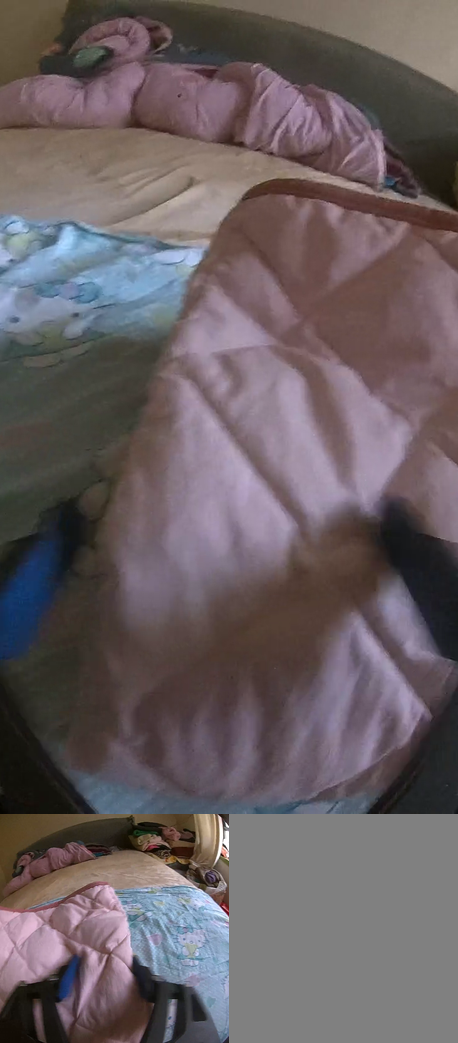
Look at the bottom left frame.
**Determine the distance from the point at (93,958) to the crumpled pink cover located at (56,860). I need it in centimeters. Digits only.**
116.8

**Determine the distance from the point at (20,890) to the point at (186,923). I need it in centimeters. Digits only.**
144.6

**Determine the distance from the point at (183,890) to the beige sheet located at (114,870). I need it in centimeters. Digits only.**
39.9

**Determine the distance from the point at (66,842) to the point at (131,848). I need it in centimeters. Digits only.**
100.7

